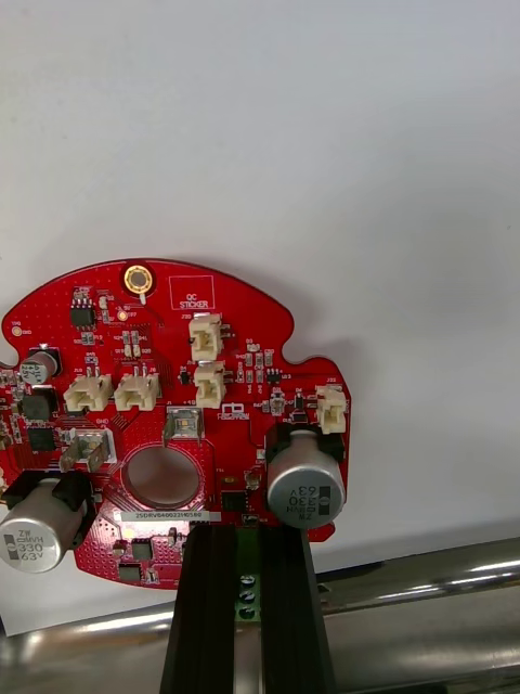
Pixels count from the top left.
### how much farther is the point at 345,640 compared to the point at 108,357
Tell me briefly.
By about 3.7 cm.

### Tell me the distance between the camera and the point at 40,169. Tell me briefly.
Approximately 9.6 cm.

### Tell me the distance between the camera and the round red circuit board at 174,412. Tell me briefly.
10.0 cm.

